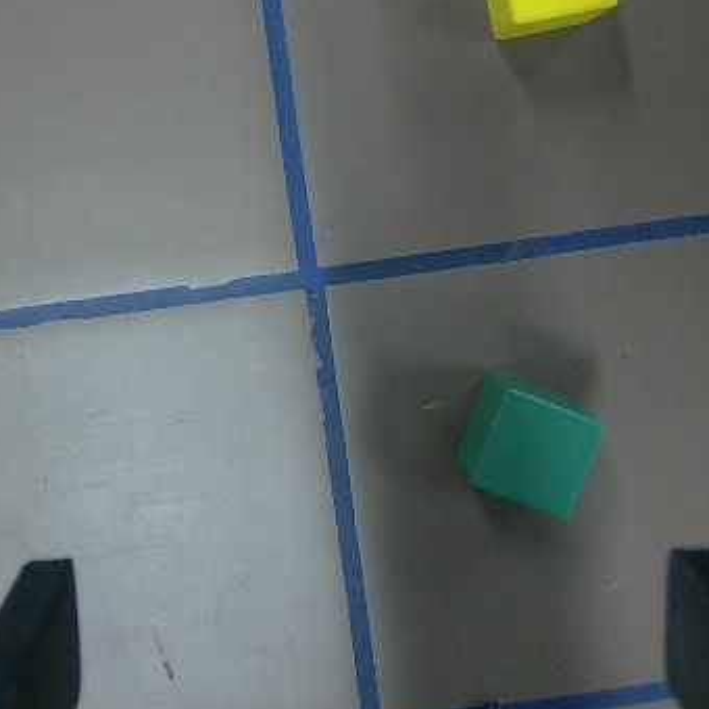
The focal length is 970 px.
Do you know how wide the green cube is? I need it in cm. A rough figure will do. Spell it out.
Six centimetres

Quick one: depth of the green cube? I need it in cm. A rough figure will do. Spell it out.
Forty-five centimetres

